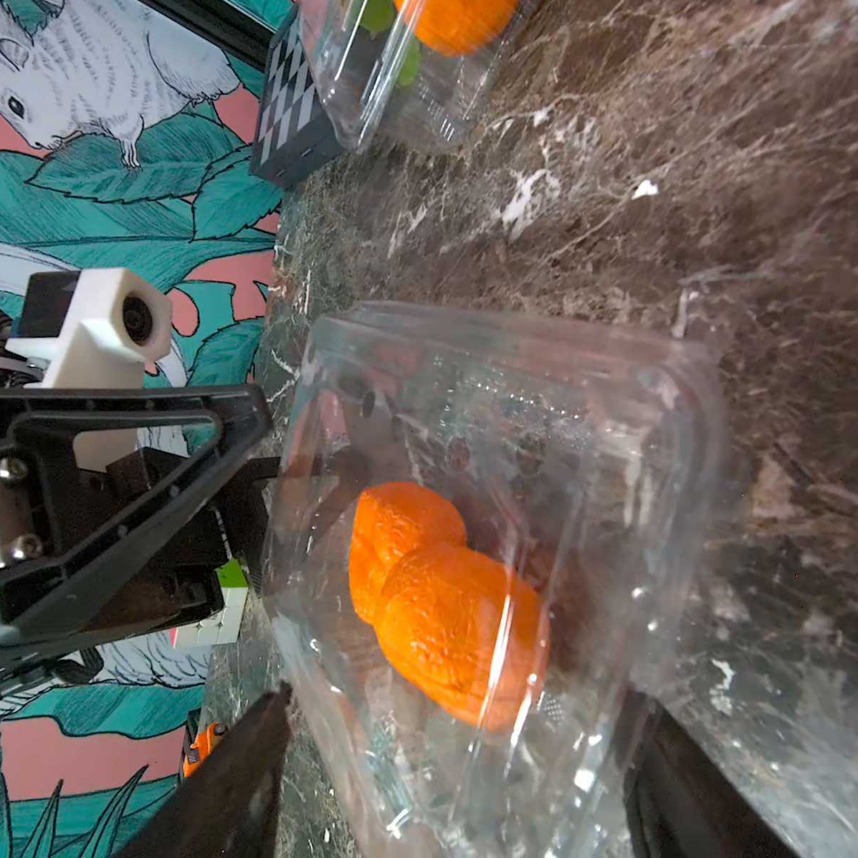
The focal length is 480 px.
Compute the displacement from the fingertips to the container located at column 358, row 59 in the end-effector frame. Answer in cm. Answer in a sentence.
Along the gripper's own axes, the container located at column 358, row 59 is offset from the fingertips by 4.2cm to the left, 13.3cm up and 19.3cm forward.
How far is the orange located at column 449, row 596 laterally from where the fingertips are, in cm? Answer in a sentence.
The side offset from the fingertips to the orange located at column 449, row 596 works out to 0.1cm to the left.
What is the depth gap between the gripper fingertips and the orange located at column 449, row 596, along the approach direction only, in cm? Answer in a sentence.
The approach-axis offset between the TCP and the orange located at column 449, row 596 is 4.7cm.
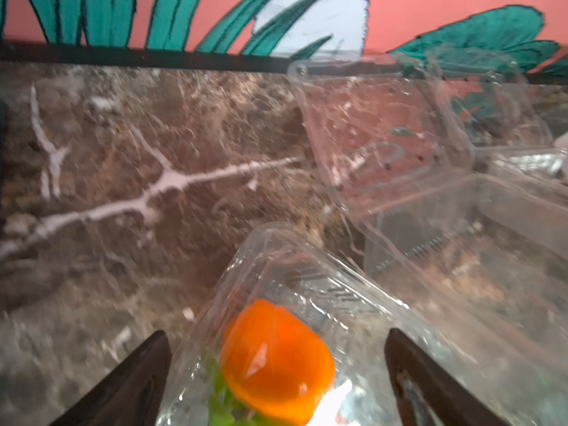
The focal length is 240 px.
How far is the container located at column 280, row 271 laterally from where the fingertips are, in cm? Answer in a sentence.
The side offset from the fingertips to the container located at column 280, row 271 works out to 0.3cm to the right.
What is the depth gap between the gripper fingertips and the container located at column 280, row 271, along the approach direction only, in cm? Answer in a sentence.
The approach-axis offset between the TCP and the container located at column 280, row 271 is 7.7cm.
